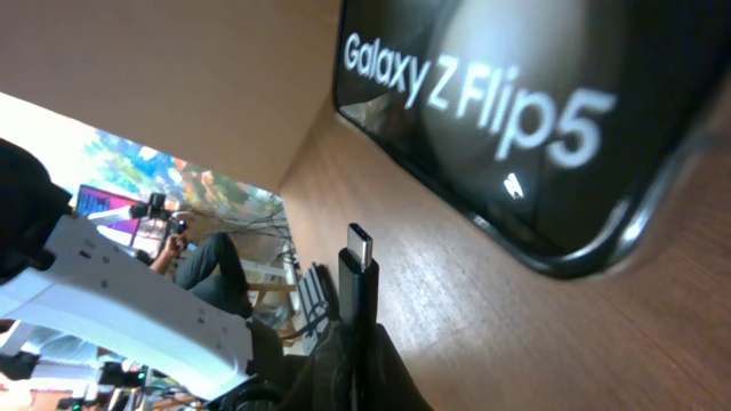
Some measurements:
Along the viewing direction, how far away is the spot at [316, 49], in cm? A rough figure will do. 76 centimeters from the camera.
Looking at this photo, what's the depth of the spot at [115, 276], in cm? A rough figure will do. Close to 26 centimeters.
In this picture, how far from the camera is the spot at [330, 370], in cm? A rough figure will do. Approximately 7 centimeters.
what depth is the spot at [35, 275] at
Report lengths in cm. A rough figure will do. Looks like 22 centimeters.
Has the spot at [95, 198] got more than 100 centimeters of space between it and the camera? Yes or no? Yes
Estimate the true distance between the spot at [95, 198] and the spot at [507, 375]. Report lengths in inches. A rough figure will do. 98 inches
